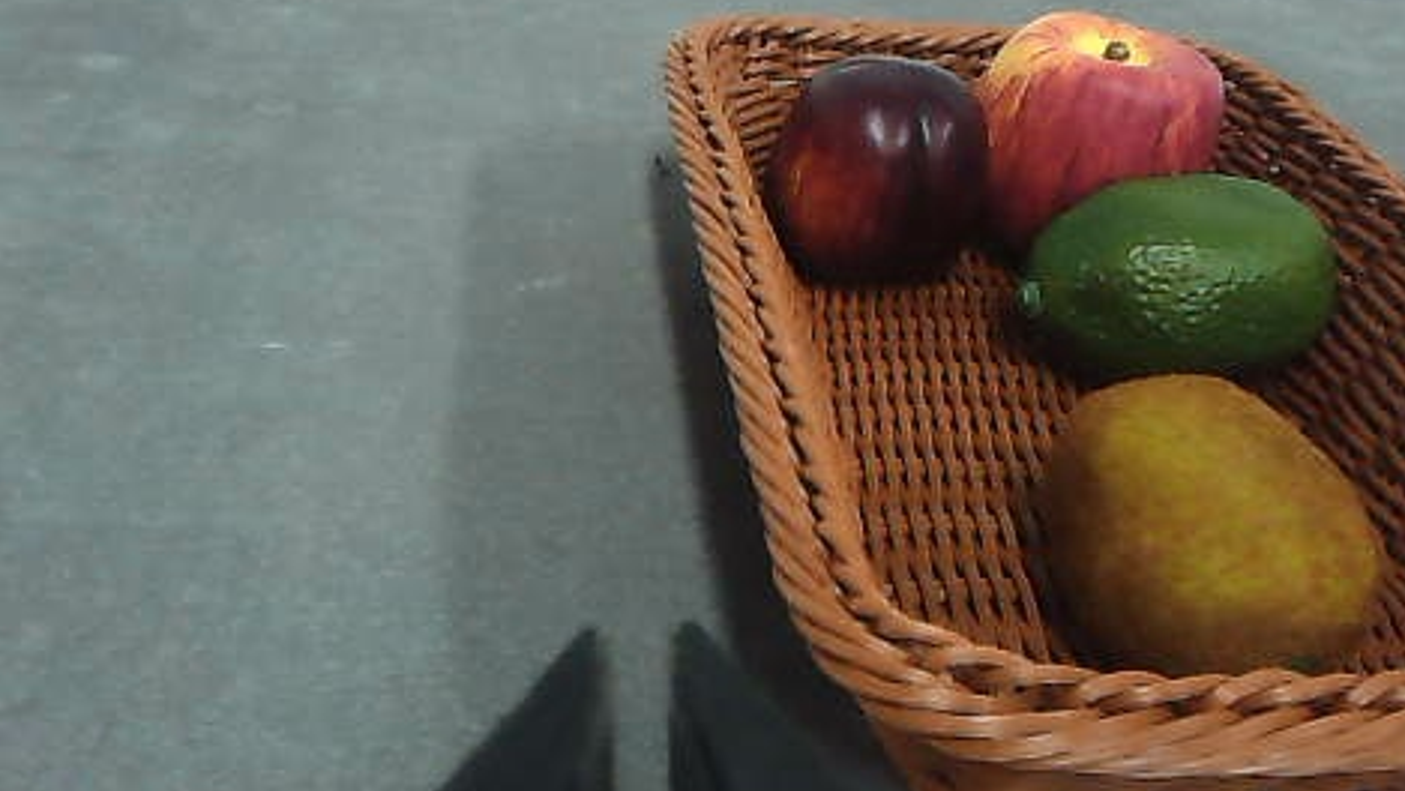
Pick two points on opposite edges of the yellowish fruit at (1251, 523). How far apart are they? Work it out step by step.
Physical size: about 6.3 cm
Opposite edges: (1041, 528), (1370, 521)
Size in pixels = sqrt((1370 - 1041)^2 + (528 - 521)^2) = 329 px
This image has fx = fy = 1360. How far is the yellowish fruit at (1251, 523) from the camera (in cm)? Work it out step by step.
Distance from the camera = focal length * physical size / size in pixels = 1360 * 6.3 / 329 = 26.0 cm
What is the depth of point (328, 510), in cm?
31.1
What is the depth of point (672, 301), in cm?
40.2
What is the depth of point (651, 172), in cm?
47.5
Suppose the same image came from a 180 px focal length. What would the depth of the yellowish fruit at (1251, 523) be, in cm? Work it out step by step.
Distance from the camera = focal length * physical size / size in pixels = 180 * 6.3 / 329 = 3.4 cm
